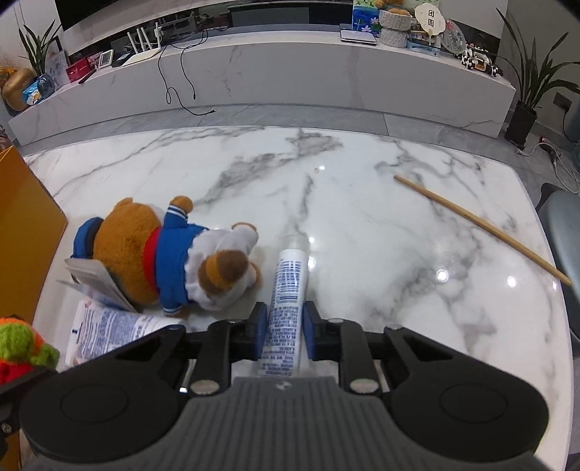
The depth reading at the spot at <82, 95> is 1085 millimetres.
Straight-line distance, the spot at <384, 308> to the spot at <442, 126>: 1204 millimetres.
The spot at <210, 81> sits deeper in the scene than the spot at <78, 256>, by 903 millimetres.
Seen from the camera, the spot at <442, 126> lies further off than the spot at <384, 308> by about 832 millimetres.
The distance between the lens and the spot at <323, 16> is 941 millimetres.
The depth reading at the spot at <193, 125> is 1081 millimetres.
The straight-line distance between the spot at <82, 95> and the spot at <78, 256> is 1670 millimetres.
